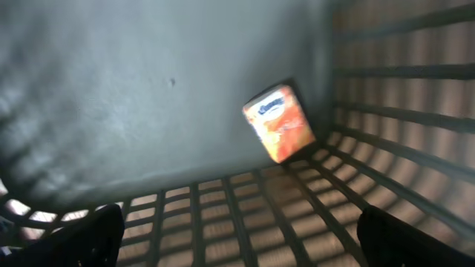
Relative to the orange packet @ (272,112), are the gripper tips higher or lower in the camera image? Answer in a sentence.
In the camera image, the gripper tips appear lower than the orange packet @ (272,112).
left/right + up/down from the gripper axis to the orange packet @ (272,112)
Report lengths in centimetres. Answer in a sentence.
To center the orange packet @ (272,112) on the tool axis, the gripper moves 3.7 centimetres right and 2.2 centimetres down.
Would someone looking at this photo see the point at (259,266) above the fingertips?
No.
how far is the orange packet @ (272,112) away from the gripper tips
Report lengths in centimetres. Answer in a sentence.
The distance separating the orange packet @ (272,112) from the fingertips is 18.0 centimetres.
